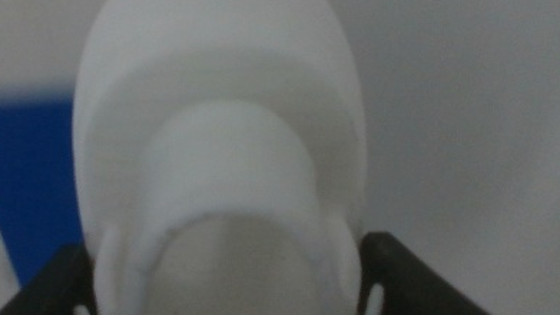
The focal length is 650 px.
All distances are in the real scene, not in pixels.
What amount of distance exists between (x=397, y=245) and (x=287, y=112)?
0.103 ft

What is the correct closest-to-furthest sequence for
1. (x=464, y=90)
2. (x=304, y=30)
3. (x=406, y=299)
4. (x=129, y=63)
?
(x=406, y=299) → (x=129, y=63) → (x=304, y=30) → (x=464, y=90)

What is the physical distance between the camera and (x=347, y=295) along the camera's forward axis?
0.392 ft

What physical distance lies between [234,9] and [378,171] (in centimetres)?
9.2

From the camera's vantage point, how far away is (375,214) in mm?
232

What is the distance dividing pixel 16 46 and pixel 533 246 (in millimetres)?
198

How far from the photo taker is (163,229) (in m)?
0.098

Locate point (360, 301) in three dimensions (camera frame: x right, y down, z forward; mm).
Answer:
(14, 26, 122)

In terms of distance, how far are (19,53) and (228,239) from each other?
0.091m

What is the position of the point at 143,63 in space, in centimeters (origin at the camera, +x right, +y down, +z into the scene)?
(-2.6, -1.8, 12.1)

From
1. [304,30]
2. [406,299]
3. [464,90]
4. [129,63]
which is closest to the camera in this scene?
[406,299]

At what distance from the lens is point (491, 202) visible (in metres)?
0.237

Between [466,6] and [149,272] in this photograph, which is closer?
[149,272]

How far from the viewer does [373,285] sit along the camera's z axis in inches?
4.46

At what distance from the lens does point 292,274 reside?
0.117 meters

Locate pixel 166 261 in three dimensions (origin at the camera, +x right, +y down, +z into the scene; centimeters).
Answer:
(-2.0, 1.8, 11.3)

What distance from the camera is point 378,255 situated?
109mm

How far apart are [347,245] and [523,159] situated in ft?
0.386

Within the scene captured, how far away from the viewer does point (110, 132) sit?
123 mm

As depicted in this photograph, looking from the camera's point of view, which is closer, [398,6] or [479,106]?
[398,6]

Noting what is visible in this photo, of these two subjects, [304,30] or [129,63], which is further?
[304,30]

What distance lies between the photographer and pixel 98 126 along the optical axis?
0.403 ft
